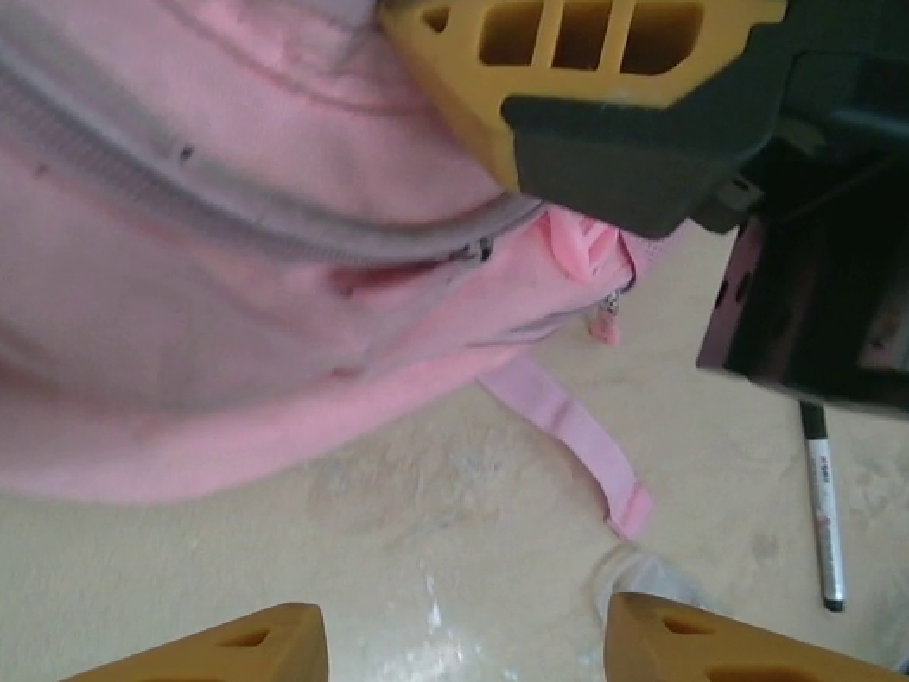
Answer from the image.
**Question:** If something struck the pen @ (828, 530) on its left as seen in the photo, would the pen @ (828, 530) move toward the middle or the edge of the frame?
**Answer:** The edge

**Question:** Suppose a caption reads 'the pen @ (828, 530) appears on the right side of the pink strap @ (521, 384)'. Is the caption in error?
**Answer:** No

